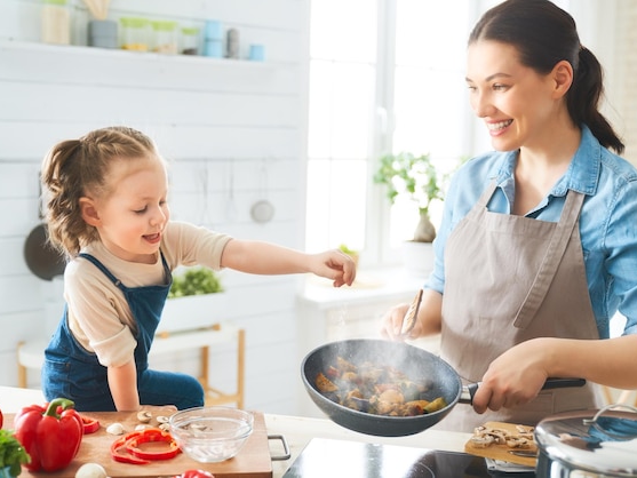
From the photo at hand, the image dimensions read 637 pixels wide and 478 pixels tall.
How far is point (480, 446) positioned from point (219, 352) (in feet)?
7.72

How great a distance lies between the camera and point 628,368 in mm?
1521

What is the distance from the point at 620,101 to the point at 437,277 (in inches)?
155

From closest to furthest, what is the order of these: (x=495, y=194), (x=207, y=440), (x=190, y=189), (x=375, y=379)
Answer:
(x=207, y=440) → (x=375, y=379) → (x=495, y=194) → (x=190, y=189)

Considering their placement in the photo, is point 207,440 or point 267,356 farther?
point 267,356

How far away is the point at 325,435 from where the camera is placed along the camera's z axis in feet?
5.27

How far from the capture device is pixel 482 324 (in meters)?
1.82

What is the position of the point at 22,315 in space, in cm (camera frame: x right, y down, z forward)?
(-120, 31, 307)

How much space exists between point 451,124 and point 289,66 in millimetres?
1520

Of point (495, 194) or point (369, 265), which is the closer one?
point (495, 194)

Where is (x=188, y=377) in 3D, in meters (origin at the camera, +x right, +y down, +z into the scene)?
(-0.33, 0.35, 1.91)

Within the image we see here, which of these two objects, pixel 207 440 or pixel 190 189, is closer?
pixel 207 440

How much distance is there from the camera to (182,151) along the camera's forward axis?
11.1 ft

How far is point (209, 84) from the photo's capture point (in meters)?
3.43

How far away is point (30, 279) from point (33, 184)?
0.39 metres

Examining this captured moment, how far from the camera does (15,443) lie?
116 cm

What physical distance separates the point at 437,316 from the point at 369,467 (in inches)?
26.4

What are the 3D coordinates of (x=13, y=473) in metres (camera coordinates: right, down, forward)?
(-0.48, 0.37, 1.18)

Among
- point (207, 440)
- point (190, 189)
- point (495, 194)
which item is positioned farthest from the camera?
point (190, 189)

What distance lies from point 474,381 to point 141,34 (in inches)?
82.3

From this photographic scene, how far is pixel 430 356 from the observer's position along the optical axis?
1599 millimetres

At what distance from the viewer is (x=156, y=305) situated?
1.77 meters

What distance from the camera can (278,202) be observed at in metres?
3.75
